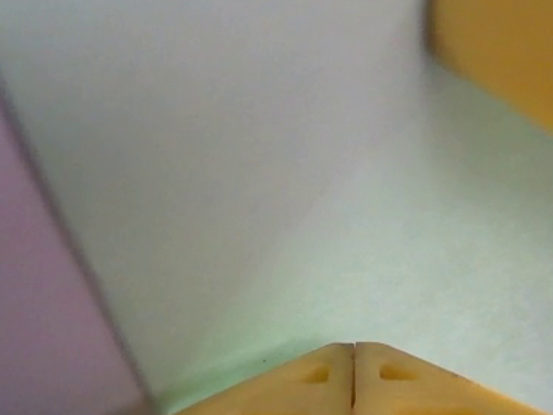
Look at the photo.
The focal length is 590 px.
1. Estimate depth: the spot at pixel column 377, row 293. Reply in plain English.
12.1 cm.
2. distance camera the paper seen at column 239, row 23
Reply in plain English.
Its depth is about 7.9 cm.
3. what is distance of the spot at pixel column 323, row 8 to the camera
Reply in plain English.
8.7 cm, roughly.
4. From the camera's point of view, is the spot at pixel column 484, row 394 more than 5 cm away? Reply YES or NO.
YES
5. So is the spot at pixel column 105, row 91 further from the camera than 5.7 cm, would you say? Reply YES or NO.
YES
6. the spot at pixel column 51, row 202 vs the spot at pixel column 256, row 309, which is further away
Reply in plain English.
The spot at pixel column 256, row 309 sits farther back.
